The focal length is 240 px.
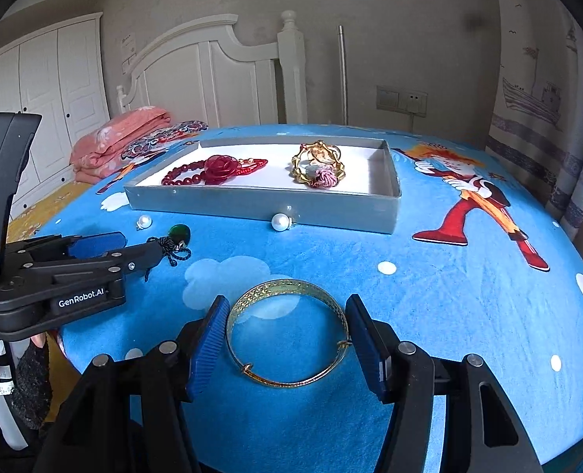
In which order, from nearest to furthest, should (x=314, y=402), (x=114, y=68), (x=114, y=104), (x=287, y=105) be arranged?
(x=314, y=402), (x=287, y=105), (x=114, y=68), (x=114, y=104)

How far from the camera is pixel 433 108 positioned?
61.8 cm

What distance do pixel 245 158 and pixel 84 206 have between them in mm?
293

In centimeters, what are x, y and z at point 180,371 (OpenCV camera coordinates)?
(-3.5, 4.3, 6.2)

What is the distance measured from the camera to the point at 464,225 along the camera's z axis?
0.181 meters

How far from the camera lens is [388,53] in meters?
0.583

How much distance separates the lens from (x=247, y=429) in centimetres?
7.8

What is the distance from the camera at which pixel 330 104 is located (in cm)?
79.0

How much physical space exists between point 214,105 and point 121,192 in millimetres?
860

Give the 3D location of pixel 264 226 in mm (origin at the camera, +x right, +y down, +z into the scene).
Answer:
(-22, -8, 199)

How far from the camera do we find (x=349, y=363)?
0.102 m

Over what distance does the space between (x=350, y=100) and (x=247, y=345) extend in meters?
0.863

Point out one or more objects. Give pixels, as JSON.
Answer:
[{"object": "thin gold patterned bangle", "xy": [286, 331]}]

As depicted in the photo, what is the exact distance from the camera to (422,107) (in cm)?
63.7

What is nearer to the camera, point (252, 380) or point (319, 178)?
point (252, 380)

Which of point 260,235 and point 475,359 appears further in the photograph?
point 260,235

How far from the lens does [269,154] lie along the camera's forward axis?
33.2 cm

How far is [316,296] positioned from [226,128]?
534 millimetres
